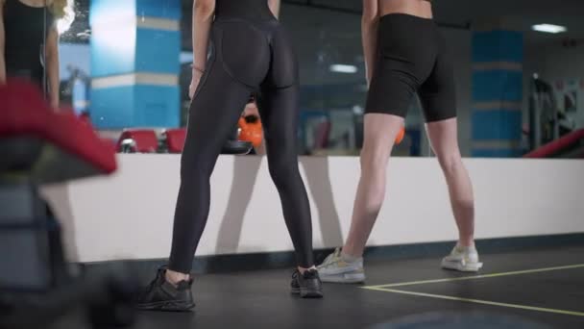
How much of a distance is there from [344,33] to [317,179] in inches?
352

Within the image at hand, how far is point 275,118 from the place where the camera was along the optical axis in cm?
249

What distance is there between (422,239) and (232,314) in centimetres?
200

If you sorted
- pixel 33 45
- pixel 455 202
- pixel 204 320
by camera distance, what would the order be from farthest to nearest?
pixel 455 202 → pixel 33 45 → pixel 204 320

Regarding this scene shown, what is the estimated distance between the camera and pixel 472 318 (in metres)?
1.01

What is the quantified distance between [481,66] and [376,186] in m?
11.1

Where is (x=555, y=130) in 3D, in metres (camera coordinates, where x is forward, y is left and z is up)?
(9.53, -3.05, 0.39)

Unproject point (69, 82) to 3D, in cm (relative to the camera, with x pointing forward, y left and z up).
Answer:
(335, 90, 33)

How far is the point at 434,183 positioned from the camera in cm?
415

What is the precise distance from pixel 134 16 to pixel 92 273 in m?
3.04

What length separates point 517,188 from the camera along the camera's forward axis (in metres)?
4.59

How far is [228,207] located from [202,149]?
1061mm

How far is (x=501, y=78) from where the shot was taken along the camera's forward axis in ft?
43.8

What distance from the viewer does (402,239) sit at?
4.02 m

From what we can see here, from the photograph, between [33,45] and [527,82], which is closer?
[33,45]

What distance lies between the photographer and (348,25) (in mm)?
12070

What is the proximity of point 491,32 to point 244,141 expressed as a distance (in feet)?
34.7

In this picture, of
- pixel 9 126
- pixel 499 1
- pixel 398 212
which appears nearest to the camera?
pixel 9 126

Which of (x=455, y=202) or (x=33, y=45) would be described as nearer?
(x=33, y=45)

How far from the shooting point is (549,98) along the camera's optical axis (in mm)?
12453

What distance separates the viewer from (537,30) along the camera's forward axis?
45.3 ft

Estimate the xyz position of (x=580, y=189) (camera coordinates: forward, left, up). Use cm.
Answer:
(502, -176, -15)

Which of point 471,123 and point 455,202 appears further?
point 471,123
